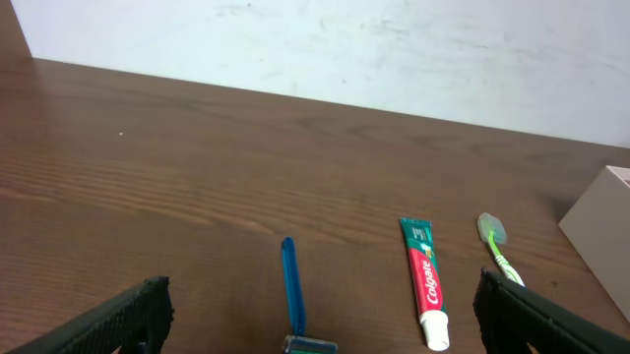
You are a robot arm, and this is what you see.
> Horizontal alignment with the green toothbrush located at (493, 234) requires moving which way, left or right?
right
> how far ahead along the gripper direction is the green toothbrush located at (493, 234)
214 mm
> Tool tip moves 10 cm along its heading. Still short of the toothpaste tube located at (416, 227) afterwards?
yes
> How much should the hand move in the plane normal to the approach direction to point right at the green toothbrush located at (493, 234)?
right 193 mm, then down 136 mm
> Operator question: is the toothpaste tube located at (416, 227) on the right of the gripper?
yes
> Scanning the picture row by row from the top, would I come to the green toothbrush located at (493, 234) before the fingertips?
yes
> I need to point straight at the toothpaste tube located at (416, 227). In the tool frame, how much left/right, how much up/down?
right 106 mm, then down 125 mm
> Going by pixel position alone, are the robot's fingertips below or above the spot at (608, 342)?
above
